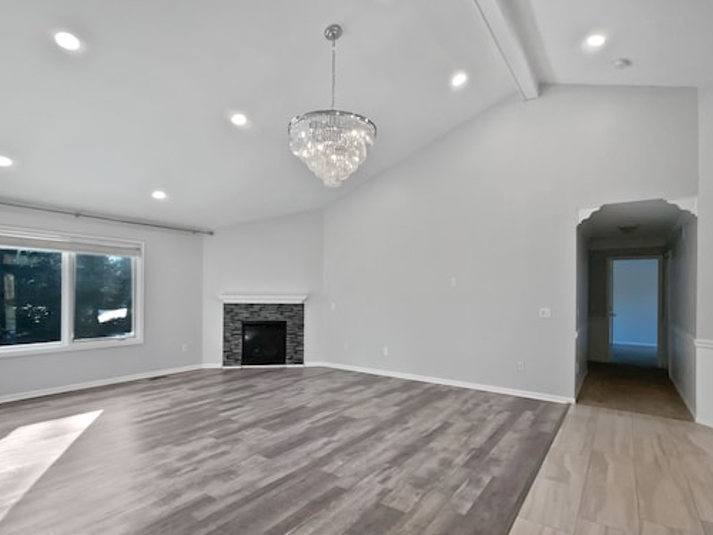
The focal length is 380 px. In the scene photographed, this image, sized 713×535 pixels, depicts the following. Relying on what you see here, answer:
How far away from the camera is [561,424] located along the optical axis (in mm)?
3719

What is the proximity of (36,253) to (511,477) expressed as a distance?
6.27m

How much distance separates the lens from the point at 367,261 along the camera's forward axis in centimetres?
649

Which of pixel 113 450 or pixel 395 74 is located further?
pixel 395 74

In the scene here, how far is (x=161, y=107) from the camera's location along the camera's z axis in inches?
152

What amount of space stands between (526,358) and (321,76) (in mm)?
4108

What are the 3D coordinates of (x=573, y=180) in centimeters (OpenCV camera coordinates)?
(265, -104, 459)

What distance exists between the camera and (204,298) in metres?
7.02

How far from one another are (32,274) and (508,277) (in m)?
6.39

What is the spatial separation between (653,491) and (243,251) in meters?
6.53

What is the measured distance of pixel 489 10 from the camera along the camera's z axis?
3385 millimetres

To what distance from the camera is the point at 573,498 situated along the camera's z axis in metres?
2.35

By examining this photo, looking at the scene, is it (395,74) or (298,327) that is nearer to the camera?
(395,74)

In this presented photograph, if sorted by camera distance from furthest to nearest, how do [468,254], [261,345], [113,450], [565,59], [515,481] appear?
[261,345], [468,254], [565,59], [113,450], [515,481]

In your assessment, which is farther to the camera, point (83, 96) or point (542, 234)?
point (542, 234)

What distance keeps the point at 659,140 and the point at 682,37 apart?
1.12m

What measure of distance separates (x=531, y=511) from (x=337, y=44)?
4086 mm

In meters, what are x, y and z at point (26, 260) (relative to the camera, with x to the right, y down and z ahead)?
(-4.38, -0.07, 5.16)

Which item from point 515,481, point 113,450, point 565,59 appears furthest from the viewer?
point 565,59

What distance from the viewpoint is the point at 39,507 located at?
2344 millimetres

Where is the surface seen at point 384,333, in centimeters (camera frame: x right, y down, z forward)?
(47, 111, 616)

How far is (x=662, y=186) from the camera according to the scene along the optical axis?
4092 mm

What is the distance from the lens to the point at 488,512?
2.20 meters
